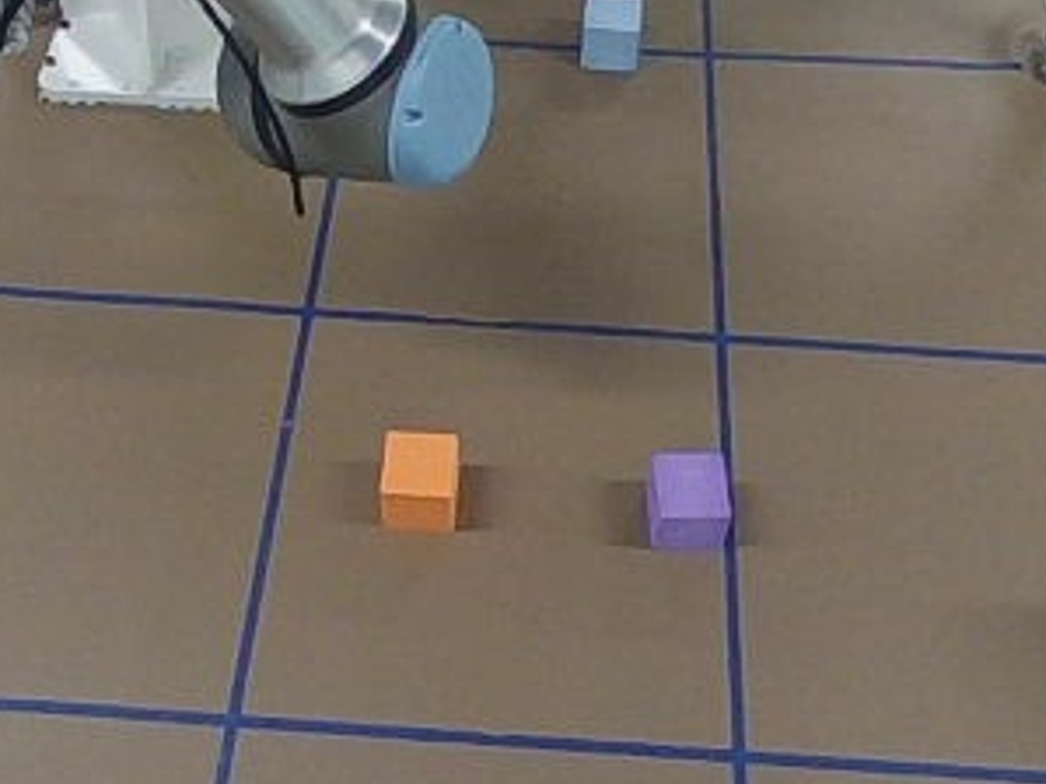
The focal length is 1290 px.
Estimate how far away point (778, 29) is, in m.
1.48
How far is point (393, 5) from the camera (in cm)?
84.7
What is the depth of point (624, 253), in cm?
129.3
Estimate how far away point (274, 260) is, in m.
1.29
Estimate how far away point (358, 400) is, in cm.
119.2
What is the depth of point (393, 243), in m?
1.30
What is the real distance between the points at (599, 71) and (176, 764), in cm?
85.7
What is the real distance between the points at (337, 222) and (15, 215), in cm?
32.8
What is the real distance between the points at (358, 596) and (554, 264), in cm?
39.6
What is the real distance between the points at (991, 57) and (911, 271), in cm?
33.9
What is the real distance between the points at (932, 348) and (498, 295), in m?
0.42
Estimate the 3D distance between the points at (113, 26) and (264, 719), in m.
0.82
